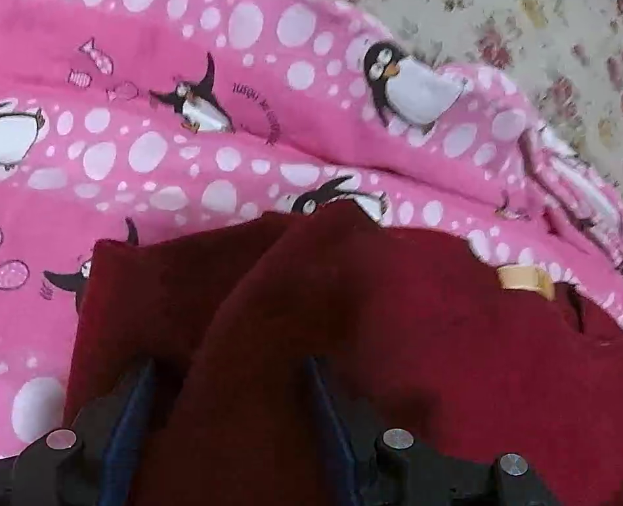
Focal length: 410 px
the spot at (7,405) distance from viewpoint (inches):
3.8
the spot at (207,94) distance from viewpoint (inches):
7.8
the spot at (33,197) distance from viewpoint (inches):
5.9
